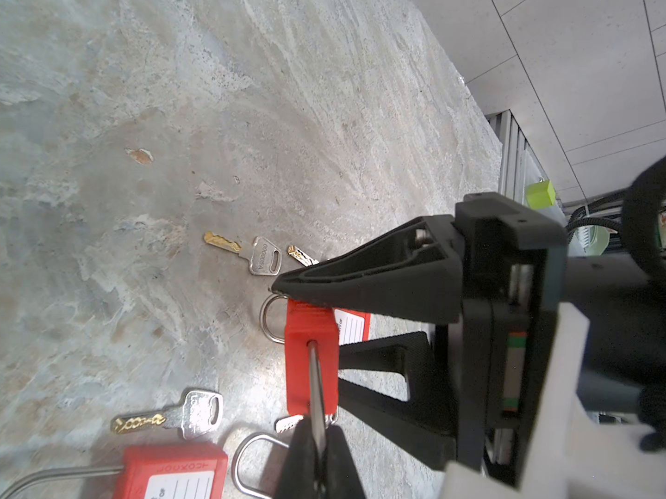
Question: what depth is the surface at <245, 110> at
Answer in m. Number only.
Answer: 0.206

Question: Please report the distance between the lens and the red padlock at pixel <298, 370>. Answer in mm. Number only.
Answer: 119

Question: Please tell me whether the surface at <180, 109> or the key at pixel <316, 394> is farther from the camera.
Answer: surface at <180, 109>

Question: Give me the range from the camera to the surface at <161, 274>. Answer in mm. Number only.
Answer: 159

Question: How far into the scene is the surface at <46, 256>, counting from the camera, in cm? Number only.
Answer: 12.8

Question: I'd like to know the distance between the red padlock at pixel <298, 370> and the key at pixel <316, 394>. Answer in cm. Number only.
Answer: 2.3

